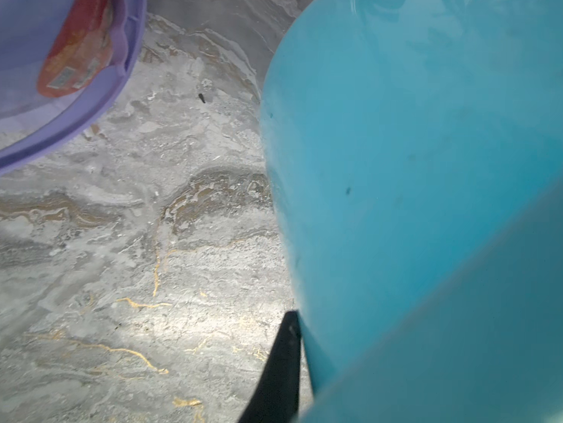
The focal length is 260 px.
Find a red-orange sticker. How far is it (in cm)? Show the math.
Position in the image: (72, 45)
Endpoints: (62, 26), (112, 49)
Apparent span = √((112 − 62)² + (49 − 26)²) = 55 px
Real span ≈ 2.7 cm
Depth = focal length × real span / apparent span = 260 × 2.7 / 55 = 12.8 cm
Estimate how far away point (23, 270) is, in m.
0.197
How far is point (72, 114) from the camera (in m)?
0.139
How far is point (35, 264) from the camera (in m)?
0.200
